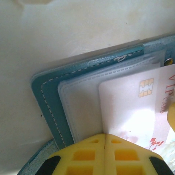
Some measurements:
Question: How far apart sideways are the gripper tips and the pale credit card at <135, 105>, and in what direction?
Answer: 0.018 meters right to line up with the pale credit card at <135, 105>.

